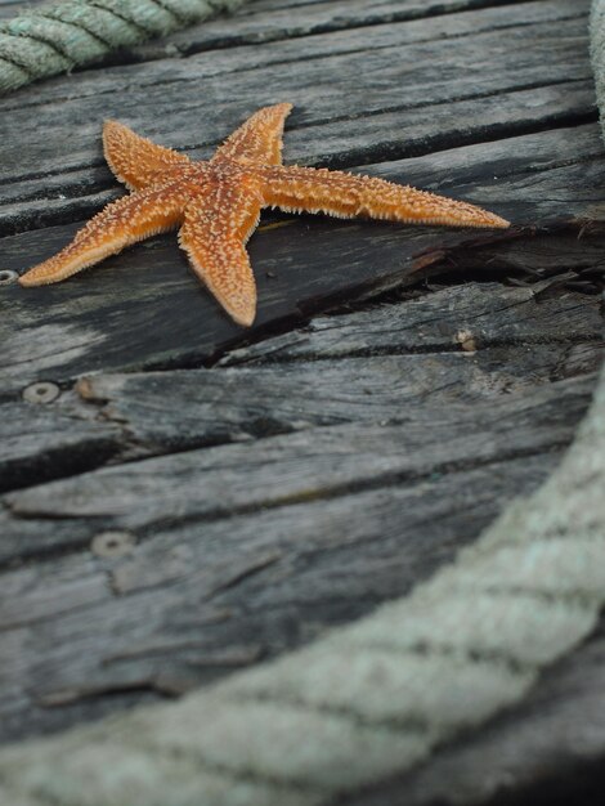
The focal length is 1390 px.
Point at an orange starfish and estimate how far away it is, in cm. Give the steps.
Pixel: (232, 204)
Endpoints: (19, 281), (502, 219)
Apparent span = √((502 − 19)² + (281 − 219)²) = 487 px
Actual span ≈ 14.5 cm
Depth = focal length × actual span ÷ apparent span = 1390 × 14.5 ÷ 487 = 41.4 cm
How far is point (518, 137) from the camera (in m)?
0.46
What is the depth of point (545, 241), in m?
0.42
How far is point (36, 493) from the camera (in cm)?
33.3
